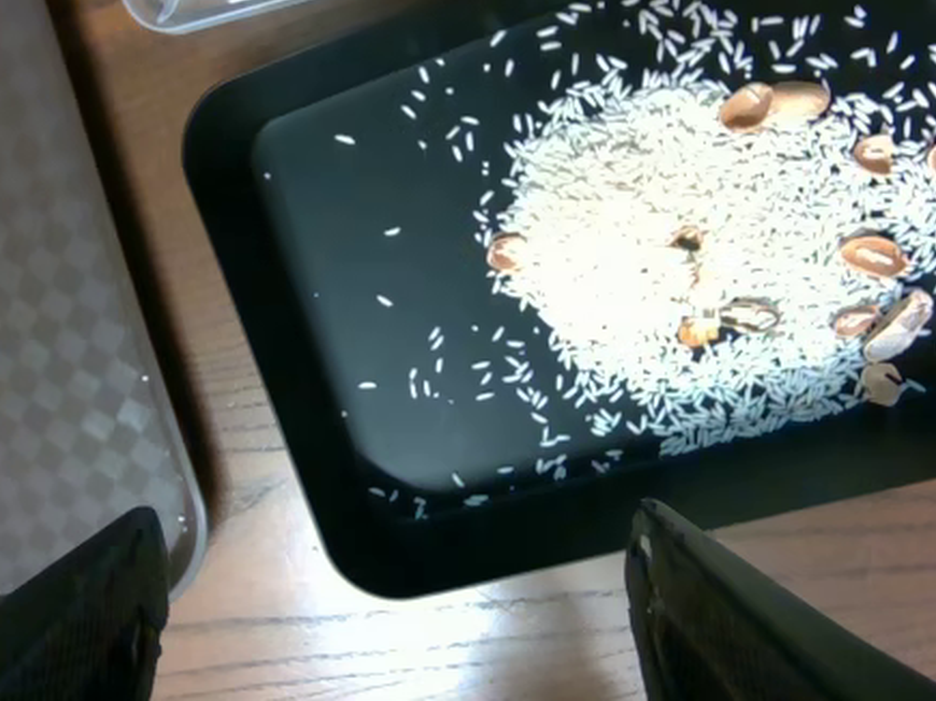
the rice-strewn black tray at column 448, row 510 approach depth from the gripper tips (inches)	5.8
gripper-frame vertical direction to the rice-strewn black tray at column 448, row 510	down
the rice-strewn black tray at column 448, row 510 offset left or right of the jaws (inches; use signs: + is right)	1.0
